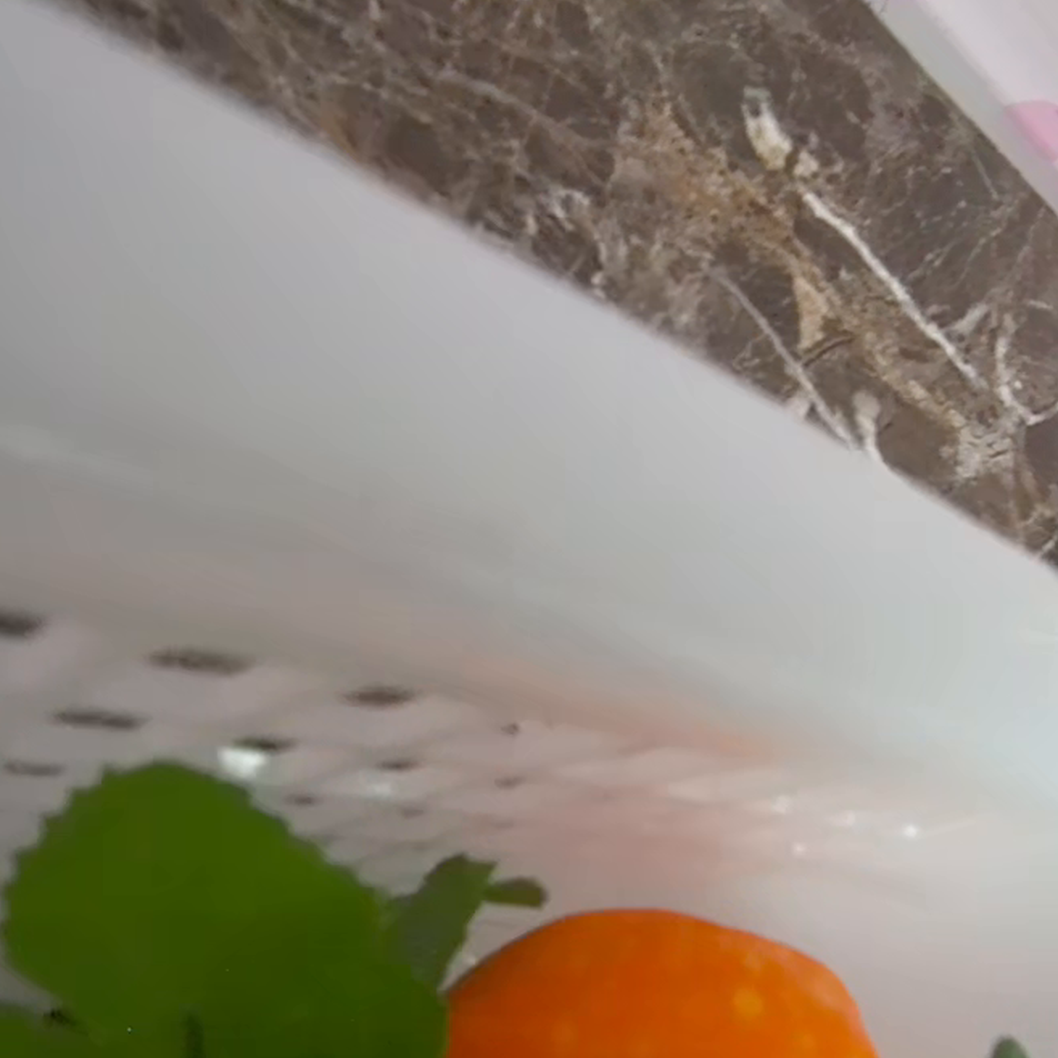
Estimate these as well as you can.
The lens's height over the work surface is 146 millimetres.
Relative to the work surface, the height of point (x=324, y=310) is 106 millimetres.
